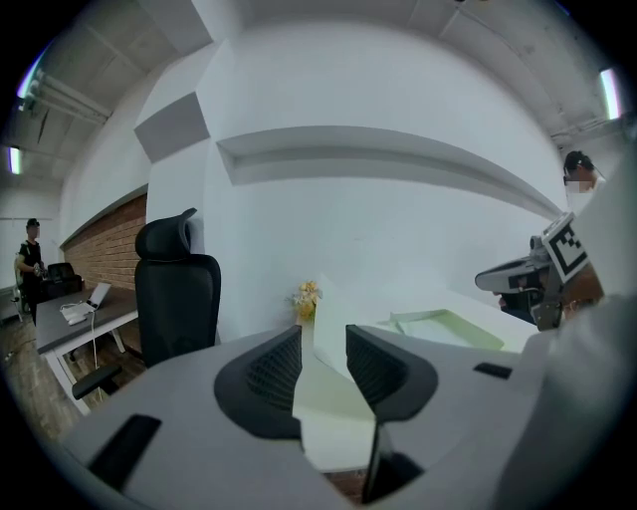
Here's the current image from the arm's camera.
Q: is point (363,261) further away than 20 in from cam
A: yep
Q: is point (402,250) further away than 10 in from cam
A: yep
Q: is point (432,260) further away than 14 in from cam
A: yep
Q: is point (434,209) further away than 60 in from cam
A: nope
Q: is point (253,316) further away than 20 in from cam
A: yep
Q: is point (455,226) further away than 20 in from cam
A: yep
